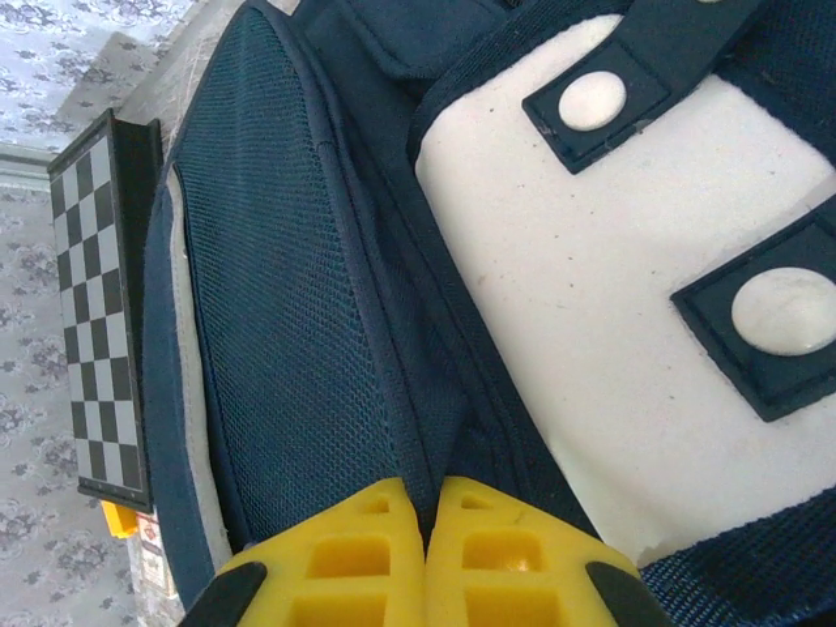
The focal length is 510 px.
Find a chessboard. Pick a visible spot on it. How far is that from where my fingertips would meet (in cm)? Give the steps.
Where the fingertips would meet: pixel (425, 507), depth ≈ 9.3 cm
Chessboard: pixel (102, 179), depth ≈ 46.5 cm
Forward = object depth - fingertip depth = 46.5 - 9.3 = 37.2 cm
Right of the fingertips ≈ -29.3 cm
Down from the fingertips ≈ -15.9 cm
Straight-line distance = √(forward² + right² + down²) = √(37.2² + (-29.3)² + (-15.9)²) = 50.0 cm
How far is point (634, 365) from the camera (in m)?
0.10
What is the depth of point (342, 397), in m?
0.10
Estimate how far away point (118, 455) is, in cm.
47.5
